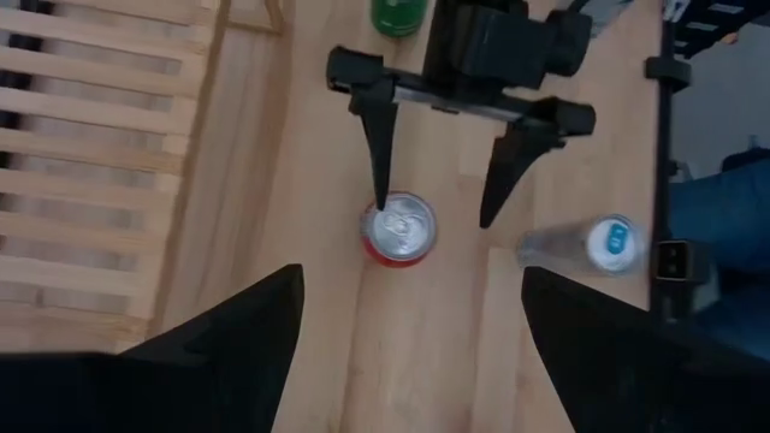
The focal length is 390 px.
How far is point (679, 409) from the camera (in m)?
0.059
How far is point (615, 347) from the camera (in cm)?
7.2
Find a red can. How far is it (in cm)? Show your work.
Pixel: (400, 229)
Edges: (361, 228), (436, 228)
Size in the image = 436 − 361 = 75 px
Actual size ≈ 6.0 cm
Distance from the camera = focal length × actual size ÷ size in the image = 390 × 6.0 ÷ 75 = 31.2 cm
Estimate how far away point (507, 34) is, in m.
0.193
